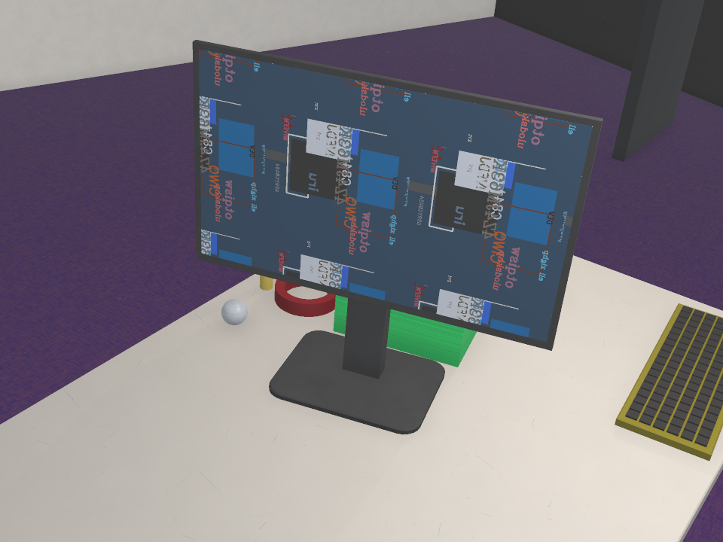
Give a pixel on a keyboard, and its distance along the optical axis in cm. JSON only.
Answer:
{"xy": [681, 385], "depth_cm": 137.5}

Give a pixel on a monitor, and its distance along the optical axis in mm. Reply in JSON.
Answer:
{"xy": [385, 214], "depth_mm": 1203}

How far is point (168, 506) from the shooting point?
112.0 centimetres

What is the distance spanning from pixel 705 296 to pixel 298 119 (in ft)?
7.82

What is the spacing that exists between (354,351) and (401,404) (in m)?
0.10

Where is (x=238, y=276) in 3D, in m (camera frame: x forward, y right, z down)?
(3.087, -0.400, 0.018)

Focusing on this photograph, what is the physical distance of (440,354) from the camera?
4.595 ft

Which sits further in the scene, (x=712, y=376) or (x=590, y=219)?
(x=590, y=219)

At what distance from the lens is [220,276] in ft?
10.10

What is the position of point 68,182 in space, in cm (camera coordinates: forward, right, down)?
(356.8, -109.8, -33.2)

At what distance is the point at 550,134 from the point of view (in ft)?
3.54

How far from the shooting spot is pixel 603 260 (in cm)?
336.6

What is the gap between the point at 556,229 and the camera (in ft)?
3.72

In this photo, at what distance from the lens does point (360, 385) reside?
52.39 inches

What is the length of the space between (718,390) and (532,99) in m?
3.51

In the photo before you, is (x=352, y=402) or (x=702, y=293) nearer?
(x=352, y=402)

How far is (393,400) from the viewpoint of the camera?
51.48 inches

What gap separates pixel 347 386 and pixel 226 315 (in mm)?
231

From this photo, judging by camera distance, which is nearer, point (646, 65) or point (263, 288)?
point (263, 288)
